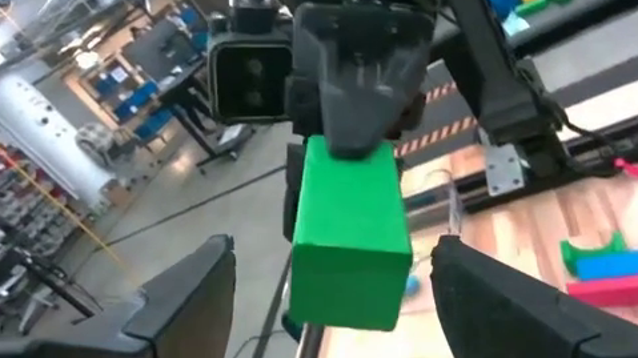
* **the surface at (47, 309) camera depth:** 4.0 m
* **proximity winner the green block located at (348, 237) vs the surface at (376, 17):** the green block located at (348, 237)
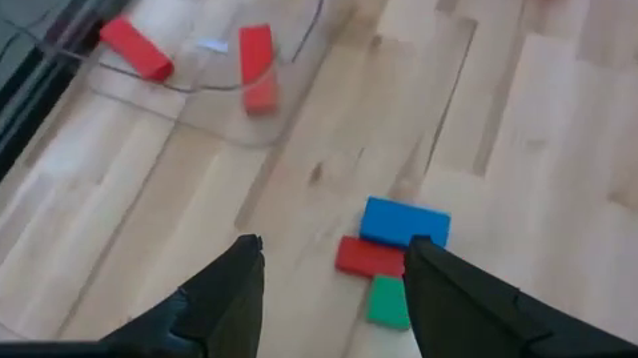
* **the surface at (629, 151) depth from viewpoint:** 0.3 m
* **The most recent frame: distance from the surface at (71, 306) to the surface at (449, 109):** 0.4 m
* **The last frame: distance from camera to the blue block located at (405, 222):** 0.3 m
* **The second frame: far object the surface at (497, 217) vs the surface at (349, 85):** the surface at (349, 85)
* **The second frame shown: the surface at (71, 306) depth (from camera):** 0.3 m
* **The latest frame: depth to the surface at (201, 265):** 0.3 m
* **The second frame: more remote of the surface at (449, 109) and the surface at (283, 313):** the surface at (449, 109)
